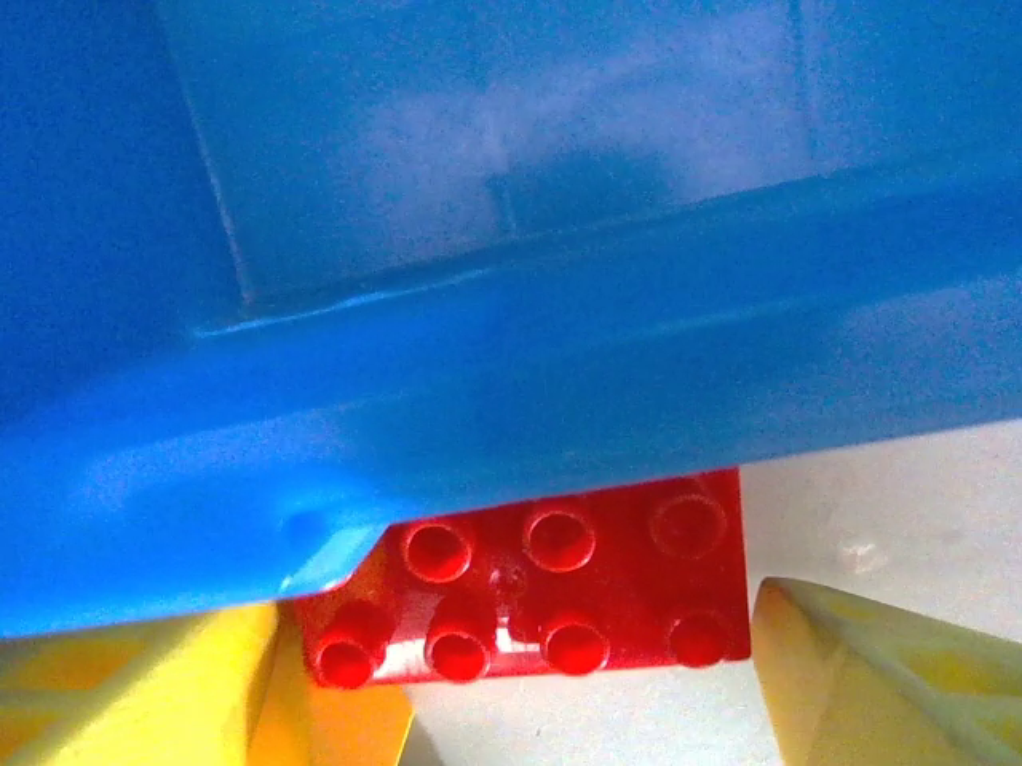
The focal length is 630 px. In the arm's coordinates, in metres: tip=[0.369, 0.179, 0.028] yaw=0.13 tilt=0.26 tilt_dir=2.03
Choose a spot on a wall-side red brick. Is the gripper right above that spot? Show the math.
Wall-side red brick: at (559, 599)
Going straight down, the gripper lands at: (516, 607)
Offset right in the picture: about 0.007 m
Offset up in the picture: about 0.006 m
Picture right, in the arm's axes = (cos(yaw), sin(yaw)) = (cos(0.13), sin(0.13)) = (0.992, 0.130)
Picture up, in the arm's axes = (-sin(yaw), cos(yaw)) = (-0.130, 0.992)
Move = offset right * picture right + offset up * picture up = 0.007 * (0.992, 0.130) + 0.006 * (-0.130, 0.992) = (0.006, 0.007) m
Goal = tip + move = (0.369, 0.179) + (0.006, 0.007) = (0.375, 0.186) m
Distance to move = sqrt(0.006^2 + 0.007^2) = 0.009 m
Lined up (within 0.02 m)? 0.009 < 0.02, so yes
